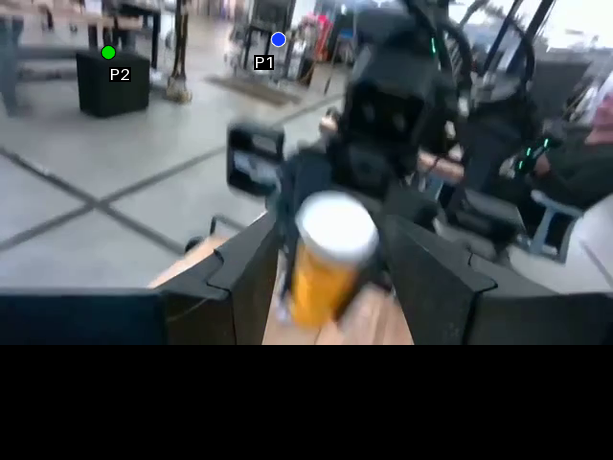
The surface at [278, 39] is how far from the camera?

580 centimetres

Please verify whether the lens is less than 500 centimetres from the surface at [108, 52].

Yes

